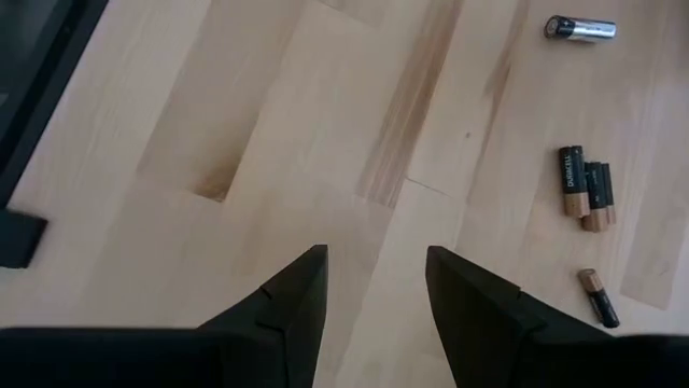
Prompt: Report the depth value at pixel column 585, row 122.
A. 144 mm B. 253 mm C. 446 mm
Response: B. 253 mm

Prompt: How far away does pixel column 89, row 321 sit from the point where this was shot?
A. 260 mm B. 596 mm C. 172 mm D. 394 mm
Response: C. 172 mm

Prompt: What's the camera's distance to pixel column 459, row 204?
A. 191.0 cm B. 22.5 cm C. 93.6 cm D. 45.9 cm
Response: B. 22.5 cm

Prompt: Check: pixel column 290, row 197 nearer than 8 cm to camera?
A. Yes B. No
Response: B. No

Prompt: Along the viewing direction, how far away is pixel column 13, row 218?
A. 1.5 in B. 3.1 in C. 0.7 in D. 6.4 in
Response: D. 6.4 in

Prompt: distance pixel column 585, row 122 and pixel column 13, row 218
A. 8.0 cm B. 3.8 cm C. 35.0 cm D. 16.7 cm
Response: C. 35.0 cm

